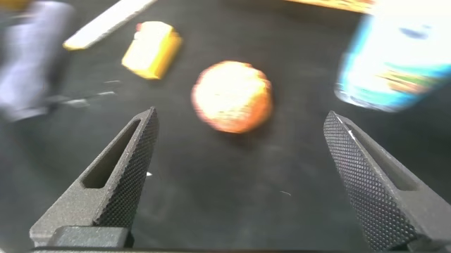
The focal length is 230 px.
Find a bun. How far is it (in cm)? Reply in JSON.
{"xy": [232, 96], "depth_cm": 22.2}
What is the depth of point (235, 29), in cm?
29.5
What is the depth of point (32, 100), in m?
0.33
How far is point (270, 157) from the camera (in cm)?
25.0
